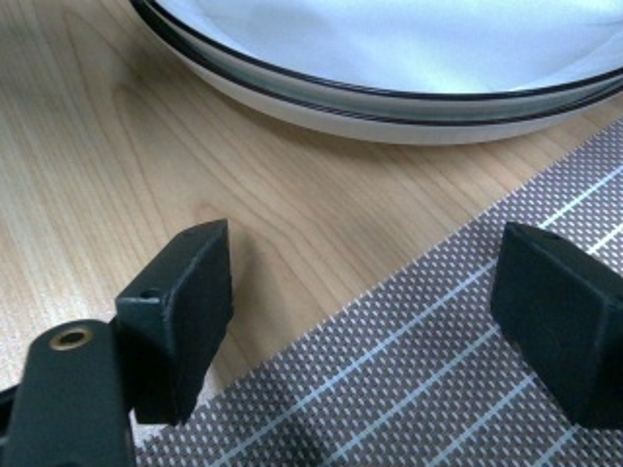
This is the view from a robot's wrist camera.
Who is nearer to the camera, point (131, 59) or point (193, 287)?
Point (131, 59) and point (193, 287) differ in depth, and the closer of them is point (193, 287).

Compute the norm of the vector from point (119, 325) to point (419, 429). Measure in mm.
The distance separating point (119, 325) and point (419, 429) is roughly 65 mm.

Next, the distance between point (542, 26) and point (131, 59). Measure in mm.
The distance from point (542, 26) to point (131, 59) is 141 mm.

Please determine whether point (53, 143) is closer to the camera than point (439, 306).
No

